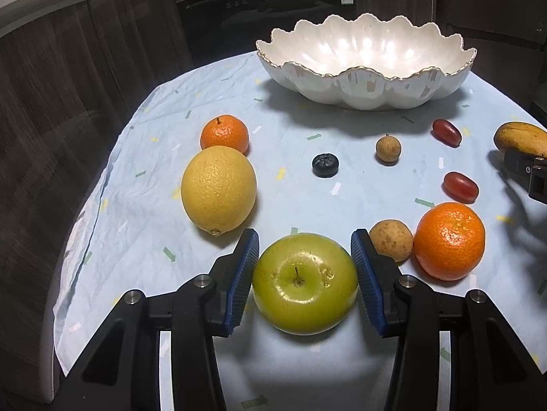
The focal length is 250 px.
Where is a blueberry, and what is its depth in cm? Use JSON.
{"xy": [325, 165], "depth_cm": 19.3}
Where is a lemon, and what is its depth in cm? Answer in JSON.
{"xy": [218, 190], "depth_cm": 14.0}
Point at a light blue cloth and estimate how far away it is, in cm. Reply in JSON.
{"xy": [146, 220], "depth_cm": 17.8}
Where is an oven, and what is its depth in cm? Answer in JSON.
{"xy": [263, 7], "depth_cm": 66.5}
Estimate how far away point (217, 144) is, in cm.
20.4
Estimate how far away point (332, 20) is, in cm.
37.7
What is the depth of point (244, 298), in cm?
8.4
